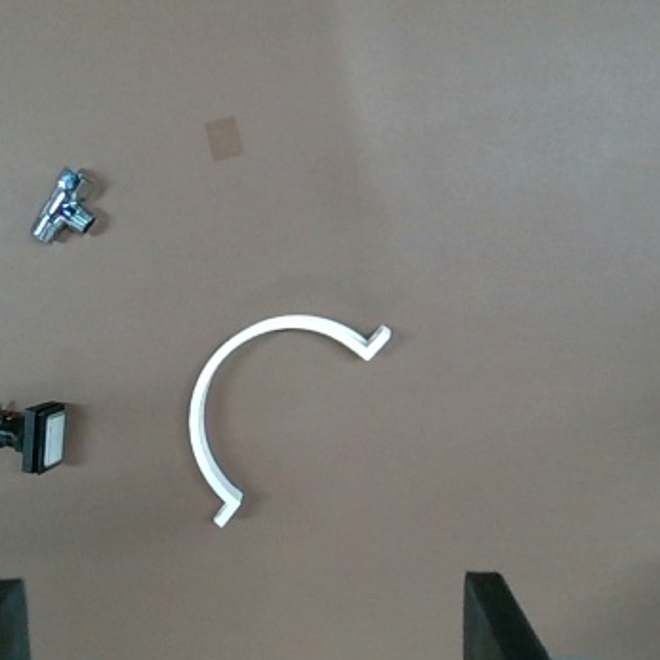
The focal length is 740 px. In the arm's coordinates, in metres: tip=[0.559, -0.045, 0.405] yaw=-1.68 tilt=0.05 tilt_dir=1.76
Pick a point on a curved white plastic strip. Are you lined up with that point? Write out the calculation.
Curved white plastic strip: at (283, 323)
Spot straight below the gripper: (306, 337)
Gap right in the picture ≈ -0.017 m
Gap up in the picture ≈ 0.012 m
Picture right, in the arm's axes = (cos(yaw), sin(yaw)) = (cos(-1.68), sin(-1.68)) = (-0.109, -0.994)
Picture up, in the arm's axes = (-sin(yaw), cos(yaw)) = (0.994, -0.109)
Move = gap right × picture right + gap up × picture up = -0.017 × (-0.109, -0.994) + 0.012 × (0.994, -0.109) = (0.014, 0.016) m
Target = tip + move = (0.559, -0.045) + (0.014, 0.016) = (0.573, -0.029) m
Distance to move = √(0.014² + 0.016²) = 0.021 m
Lined up (within 0.02 m)? 0.021 ≥ 0.02, so no
